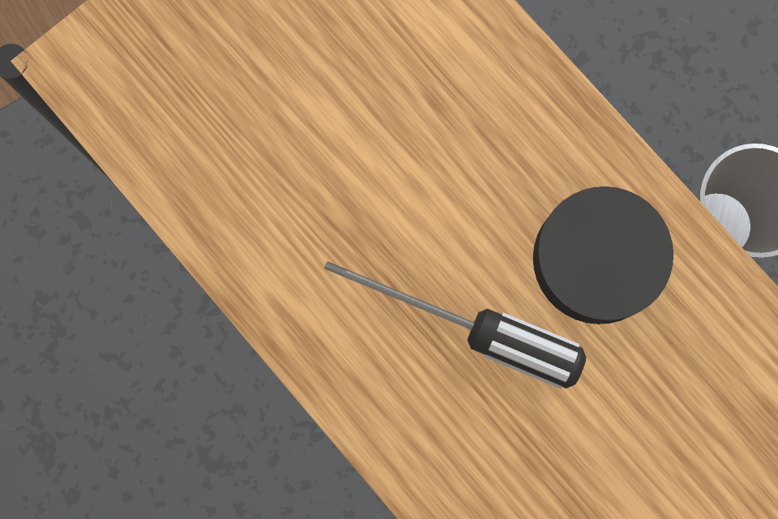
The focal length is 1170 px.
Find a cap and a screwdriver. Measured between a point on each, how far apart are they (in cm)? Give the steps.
Cap: pixel (603, 255), depth ≈ 52.1 cm
Screwdriver: pixel (502, 338), depth ≈ 51.6 cm
Offset in the image plane ≈ 5.8 cm
Depth offset = 52.1 − 51.6 = 0.5 cm
Total distance = √(offset in the image plane² + depth offset²) = √(5.8² + 0.5²) = 5.8 cm
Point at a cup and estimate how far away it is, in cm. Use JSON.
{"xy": [745, 196], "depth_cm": 84.0}
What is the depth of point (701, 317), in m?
0.538
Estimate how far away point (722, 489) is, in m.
0.526
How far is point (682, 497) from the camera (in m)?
0.526
